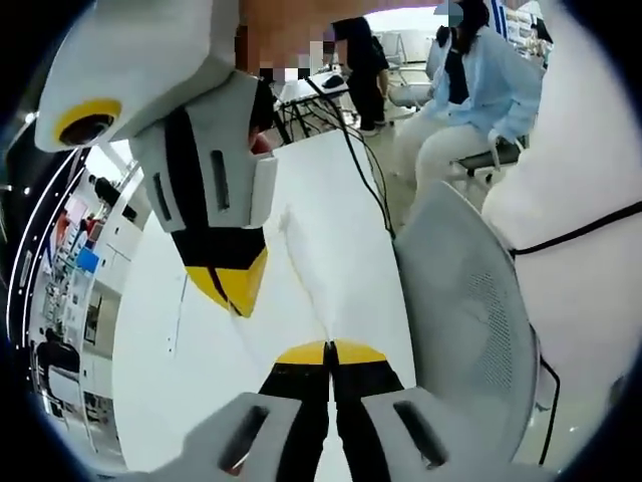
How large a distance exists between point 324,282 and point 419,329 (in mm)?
196

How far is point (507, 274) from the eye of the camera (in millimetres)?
175

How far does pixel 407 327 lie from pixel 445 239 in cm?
15.3

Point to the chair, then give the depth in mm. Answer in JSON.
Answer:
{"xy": [461, 301], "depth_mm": 245}

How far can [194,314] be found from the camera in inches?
17.63

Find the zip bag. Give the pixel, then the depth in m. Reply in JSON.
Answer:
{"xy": [317, 273], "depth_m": 0.412}

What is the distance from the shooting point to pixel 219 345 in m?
0.384

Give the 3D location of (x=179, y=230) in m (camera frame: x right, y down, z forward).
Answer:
(-0.074, -0.006, 0.087)

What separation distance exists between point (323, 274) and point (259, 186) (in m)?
0.341

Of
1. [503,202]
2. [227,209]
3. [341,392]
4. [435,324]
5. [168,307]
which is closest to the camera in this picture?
[341,392]

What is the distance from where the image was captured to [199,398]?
1.054 feet

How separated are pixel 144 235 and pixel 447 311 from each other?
1261mm

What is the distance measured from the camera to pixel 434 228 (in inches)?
11.21

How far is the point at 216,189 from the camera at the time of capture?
0.246 ft

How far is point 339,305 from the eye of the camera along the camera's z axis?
1.195 feet

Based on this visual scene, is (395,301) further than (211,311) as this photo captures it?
No

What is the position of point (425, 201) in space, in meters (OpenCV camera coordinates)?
(0.151, -0.061, 0.294)

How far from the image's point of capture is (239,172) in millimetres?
71

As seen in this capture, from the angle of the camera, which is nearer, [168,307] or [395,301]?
[395,301]
